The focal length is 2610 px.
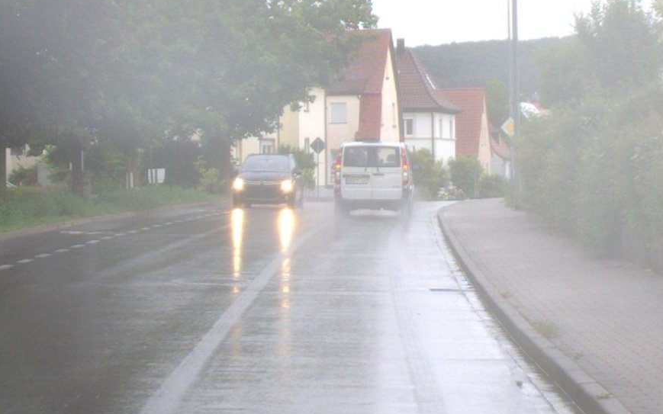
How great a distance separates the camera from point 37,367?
52.6m

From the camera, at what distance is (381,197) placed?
205 feet

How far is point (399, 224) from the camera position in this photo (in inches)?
2456

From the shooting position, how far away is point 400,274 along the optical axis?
6240 cm

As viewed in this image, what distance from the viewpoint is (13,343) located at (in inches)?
2059

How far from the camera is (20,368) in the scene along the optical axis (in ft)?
172

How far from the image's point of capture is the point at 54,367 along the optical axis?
172 ft

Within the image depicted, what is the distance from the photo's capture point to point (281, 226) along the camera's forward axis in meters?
77.0

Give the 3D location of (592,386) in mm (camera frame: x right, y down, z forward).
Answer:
(1642, 1120, 16449)

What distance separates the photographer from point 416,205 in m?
62.4
